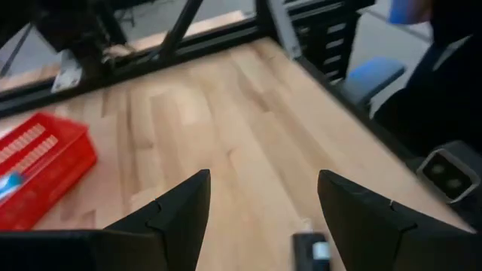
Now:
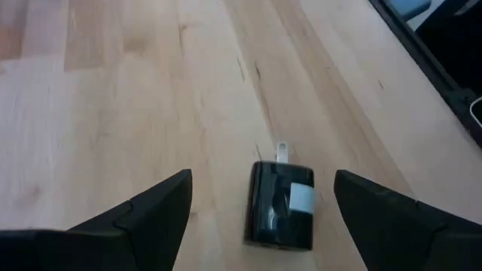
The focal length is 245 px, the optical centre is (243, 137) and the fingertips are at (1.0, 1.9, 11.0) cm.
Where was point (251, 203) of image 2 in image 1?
[297, 263]
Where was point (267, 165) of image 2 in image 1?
[301, 235]
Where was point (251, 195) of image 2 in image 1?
[296, 258]
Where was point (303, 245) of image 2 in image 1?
out of view
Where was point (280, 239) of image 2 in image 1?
out of view
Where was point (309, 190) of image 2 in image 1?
[325, 244]
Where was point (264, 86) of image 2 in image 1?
[287, 183]
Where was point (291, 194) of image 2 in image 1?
[314, 249]
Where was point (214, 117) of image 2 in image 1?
[259, 206]
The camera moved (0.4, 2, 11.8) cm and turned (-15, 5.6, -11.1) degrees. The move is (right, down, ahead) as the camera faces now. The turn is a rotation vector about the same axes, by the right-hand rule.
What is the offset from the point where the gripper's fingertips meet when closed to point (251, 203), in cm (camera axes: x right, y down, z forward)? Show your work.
Same point in image 1: (297, 263)
Lens distortion: small, but the parallax is too slight for a reliable depth
Estimated depth ≈ 11.5 cm
Right of the camera = (x − centre x) × depth / focal length = (251 − 243) × 11.5 / 245 = 0.4 cm
Down from the camera = (y − centre y) × depth / focal length = (203 − 137) × 11.5 / 245 = 3.1 cm
From the fingertips = (right, down, depth) − fingertips = (0.4, 3.1, 11.5) − (1.0, 1.9, 11.0) = (-0.6, 1.2, 0.5) cm
Between the fingers? maybe
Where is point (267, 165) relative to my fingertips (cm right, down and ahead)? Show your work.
Same point in image 1: (301, 235)
Lens distortion: small
Without the rotation = (301, 235) rotated by (15, -5.6, 11.1) degrees = (261, 172)
Shift in y = 172 − 165 = 7 px, too small to triangulate
Estimated depth ≈ 12.0 cm
Right of the camera = (x − centre x) × depth / focal length = (267 − 243) × 12.0 / 245 = 1.2 cm
Down from the camera = (y − centre y) × depth / focal length = (165 − 137) × 12.0 / 245 = 1.4 cm
From the fingertips = (right, down, depth) − fingertips = (1.2, 1.4, 12.0) − (1.0, 1.9, 11.0) = (0.2, -0.5, 1.0) cm
Between the fingers? maybe
